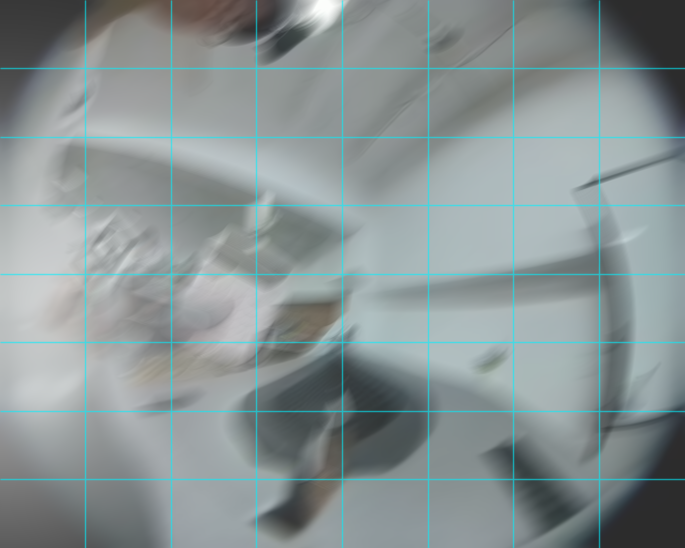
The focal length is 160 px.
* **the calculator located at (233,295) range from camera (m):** 0.2
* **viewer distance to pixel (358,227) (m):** 1.8
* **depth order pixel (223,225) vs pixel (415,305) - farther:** pixel (223,225)
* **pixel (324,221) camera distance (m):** 1.7
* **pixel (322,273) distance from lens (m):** 2.9
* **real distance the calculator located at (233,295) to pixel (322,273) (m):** 2.7
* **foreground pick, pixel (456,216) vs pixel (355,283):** pixel (456,216)
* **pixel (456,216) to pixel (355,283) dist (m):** 1.1
